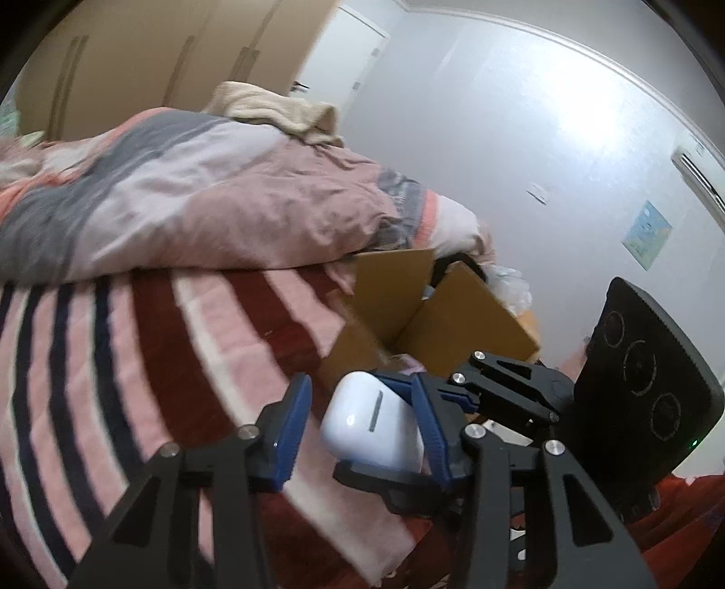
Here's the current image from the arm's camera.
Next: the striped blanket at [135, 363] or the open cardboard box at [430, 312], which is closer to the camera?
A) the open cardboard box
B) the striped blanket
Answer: B
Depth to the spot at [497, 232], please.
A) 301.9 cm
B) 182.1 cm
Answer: B
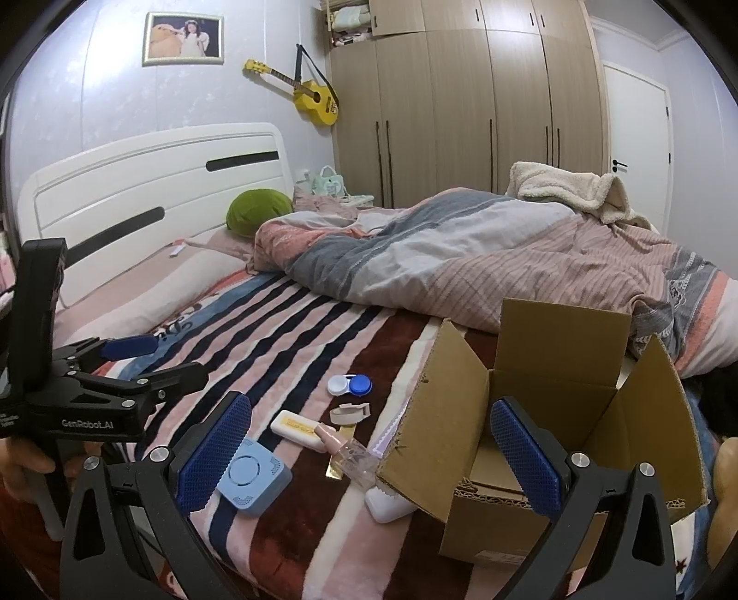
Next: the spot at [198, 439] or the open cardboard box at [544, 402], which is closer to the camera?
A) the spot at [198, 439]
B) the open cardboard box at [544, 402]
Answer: A
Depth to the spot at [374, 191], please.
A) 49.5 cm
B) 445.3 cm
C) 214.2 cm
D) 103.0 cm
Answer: C
